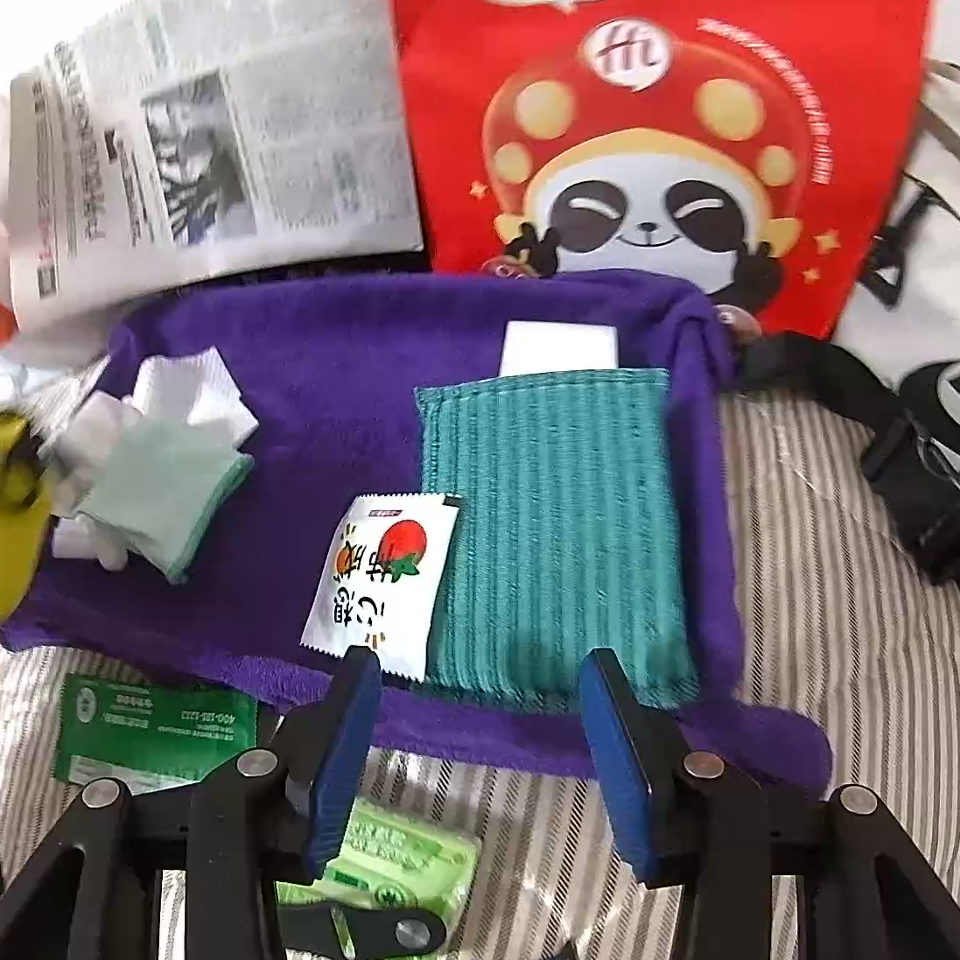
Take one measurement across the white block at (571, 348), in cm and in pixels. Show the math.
Real size ≈ 5.2 cm
Opposite edges: (501, 348), (618, 348)
Size in pixels = 618 - 501 = 117 px
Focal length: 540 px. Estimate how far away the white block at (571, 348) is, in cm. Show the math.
Depth = focal length · real size / size in pixels = 540 · 5.2 / 117 = 24.0 cm
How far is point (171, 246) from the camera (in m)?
0.257
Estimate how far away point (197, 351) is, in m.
0.289
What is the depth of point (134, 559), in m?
0.221
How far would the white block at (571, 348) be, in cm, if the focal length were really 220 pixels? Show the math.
Depth = focal length · real size / size in pixels = 220 · 5.2 / 117 = 9.8 cm
